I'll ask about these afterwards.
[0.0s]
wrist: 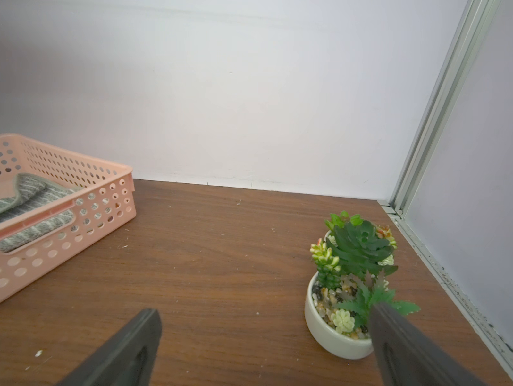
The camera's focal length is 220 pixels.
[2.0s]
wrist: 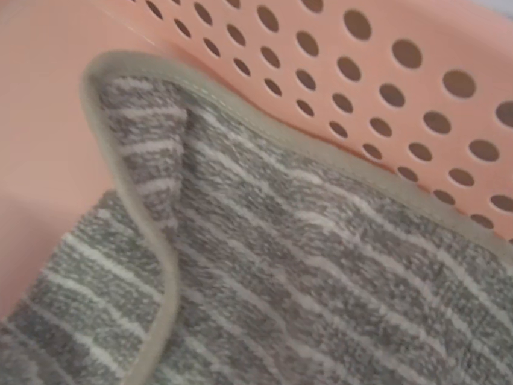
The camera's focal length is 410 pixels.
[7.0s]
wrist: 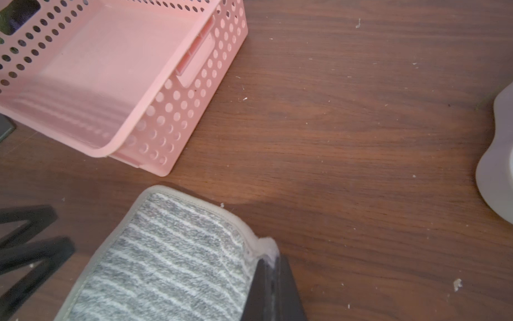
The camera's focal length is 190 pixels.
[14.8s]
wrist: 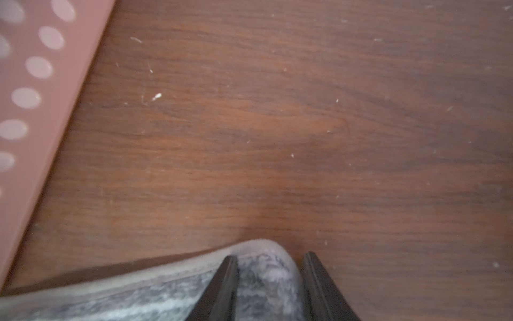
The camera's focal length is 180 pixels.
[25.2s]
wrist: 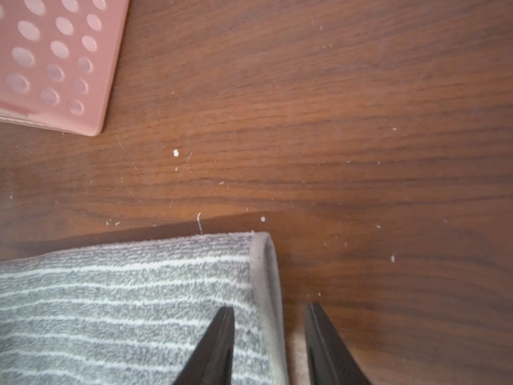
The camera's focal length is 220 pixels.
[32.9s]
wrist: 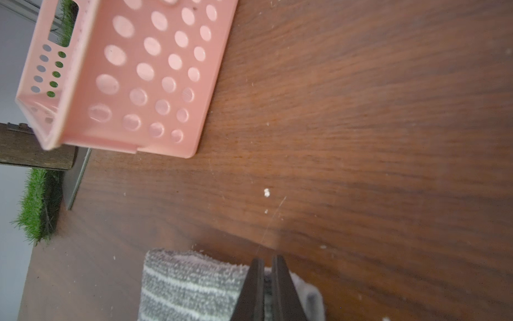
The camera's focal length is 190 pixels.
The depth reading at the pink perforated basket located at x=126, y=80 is 11.0cm.
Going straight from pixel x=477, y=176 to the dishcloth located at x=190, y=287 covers 14.9cm.
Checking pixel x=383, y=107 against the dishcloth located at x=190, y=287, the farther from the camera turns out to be the dishcloth located at x=190, y=287.
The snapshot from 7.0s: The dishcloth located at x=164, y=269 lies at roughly 17.7cm from the camera.
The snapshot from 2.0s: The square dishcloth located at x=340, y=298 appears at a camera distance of 12.9cm.
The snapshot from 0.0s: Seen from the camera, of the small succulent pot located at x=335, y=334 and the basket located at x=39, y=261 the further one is the basket.
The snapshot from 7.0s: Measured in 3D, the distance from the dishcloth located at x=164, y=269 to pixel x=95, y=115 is 24.9cm.
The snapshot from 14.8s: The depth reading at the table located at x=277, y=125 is 11.1cm.
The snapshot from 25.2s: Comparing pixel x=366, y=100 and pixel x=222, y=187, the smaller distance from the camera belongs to pixel x=366, y=100.
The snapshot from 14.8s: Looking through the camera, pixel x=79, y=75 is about 10.5cm away.
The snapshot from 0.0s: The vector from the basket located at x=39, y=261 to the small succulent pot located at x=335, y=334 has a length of 33.1cm.
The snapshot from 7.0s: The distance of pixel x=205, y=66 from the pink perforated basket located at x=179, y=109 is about 6.1cm.
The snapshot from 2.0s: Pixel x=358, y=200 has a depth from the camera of 14.1cm.
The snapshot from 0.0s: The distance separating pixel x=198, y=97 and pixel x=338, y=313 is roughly 41.2cm.
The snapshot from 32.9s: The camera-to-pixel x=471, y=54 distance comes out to 7.5cm.
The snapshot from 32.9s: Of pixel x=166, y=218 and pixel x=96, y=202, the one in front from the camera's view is pixel x=166, y=218.
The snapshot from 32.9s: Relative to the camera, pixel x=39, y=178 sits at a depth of 37.2cm.
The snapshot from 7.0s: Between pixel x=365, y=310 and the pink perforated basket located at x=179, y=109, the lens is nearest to pixel x=365, y=310.
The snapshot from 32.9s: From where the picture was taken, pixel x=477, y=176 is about 6.9cm away.
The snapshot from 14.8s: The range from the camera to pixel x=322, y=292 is 6.6cm.
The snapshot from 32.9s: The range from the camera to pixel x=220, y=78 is 16.1cm.
